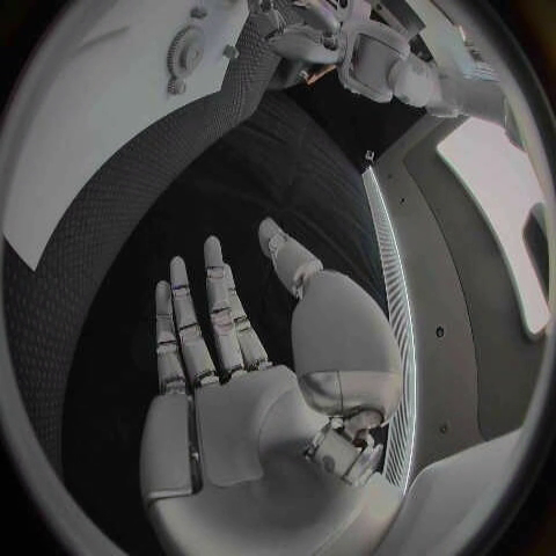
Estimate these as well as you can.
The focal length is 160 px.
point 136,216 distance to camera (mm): 215
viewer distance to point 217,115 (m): 0.311
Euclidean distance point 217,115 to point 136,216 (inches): 11.3
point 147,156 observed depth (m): 0.170
